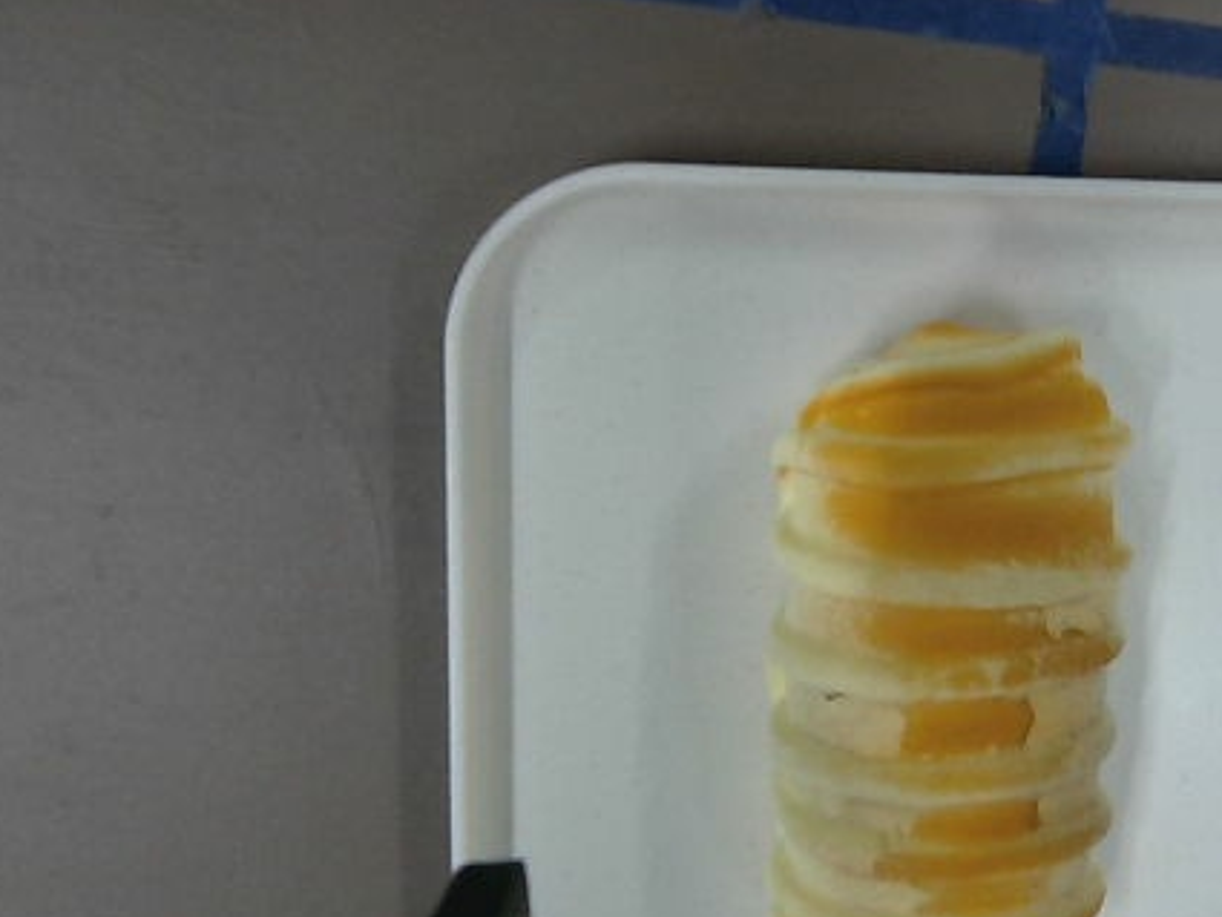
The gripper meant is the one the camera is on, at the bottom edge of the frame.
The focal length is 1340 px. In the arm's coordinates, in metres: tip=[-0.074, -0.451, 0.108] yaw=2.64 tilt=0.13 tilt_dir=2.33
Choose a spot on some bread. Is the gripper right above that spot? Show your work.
Bread: at (950, 697)
Where the gripper would land: (833, 682)
Gap right in the picture: about 0.019 m
Gap up in the picture: about -0.002 m
Picture right, in the arm's axes = (cos(yaw), sin(yaw)) = (cos(2.64), sin(2.64)) = (-0.877, 0.481)
Picture up, in the arm's axes = (-sin(yaw), cos(yaw)) = (-0.481, -0.877)
Move = gap right * picture right + gap up * picture up = 0.019 * (-0.877, 0.481) + (-0.002) * (-0.481, -0.877) = (-0.016, 0.011) m
New position = tip + move = (-0.074, -0.451) + (-0.016, 0.011) = (-0.090, -0.440) m
Distance to move = sqrt((-0.016)^2 + 0.011^2) = 0.019 m
Lined up (within 0.02 m)? 0.019 < 0.02, so yes
